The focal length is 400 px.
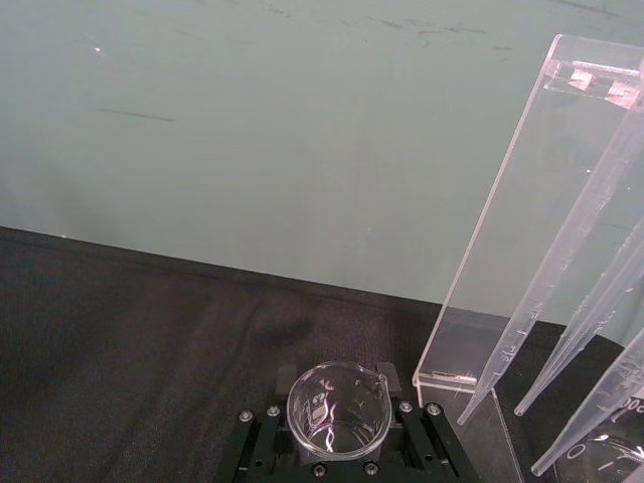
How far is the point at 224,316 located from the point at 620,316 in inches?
31.82

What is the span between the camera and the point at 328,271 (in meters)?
0.775

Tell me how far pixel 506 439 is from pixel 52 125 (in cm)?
75.4

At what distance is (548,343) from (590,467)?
0.276 feet

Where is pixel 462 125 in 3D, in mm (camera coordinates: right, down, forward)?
(205, -170, 571)

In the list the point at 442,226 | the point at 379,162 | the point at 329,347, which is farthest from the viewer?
the point at 442,226

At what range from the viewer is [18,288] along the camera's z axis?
0.836 feet

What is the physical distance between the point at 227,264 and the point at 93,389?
584 millimetres

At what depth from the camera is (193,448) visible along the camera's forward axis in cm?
19.1

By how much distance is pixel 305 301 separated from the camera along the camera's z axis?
0.916 feet

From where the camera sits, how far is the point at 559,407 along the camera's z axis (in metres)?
0.240

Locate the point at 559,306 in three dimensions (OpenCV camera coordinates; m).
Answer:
(0.457, 0.122, 0.750)

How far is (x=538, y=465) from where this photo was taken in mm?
203

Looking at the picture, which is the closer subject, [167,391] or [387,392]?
[387,392]

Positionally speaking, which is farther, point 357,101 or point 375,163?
point 375,163

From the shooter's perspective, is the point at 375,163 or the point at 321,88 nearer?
the point at 321,88

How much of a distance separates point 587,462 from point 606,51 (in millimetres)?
207

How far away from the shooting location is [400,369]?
0.242 m

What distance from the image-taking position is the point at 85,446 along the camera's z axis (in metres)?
0.183

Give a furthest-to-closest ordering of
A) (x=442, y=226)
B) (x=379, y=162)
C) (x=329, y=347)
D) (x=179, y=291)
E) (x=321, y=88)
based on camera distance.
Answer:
(x=442, y=226), (x=379, y=162), (x=321, y=88), (x=179, y=291), (x=329, y=347)

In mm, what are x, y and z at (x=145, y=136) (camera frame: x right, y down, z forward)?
(-284, -173, 640)

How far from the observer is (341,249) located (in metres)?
0.736

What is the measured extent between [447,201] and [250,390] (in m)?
0.516
